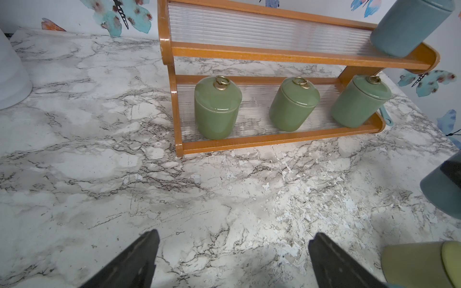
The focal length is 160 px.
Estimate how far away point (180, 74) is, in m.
0.393
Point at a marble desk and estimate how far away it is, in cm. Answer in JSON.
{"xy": [100, 174], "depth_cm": 24.5}
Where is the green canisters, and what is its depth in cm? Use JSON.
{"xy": [217, 109], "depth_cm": 23.4}
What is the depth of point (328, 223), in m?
0.277
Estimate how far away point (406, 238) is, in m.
0.291
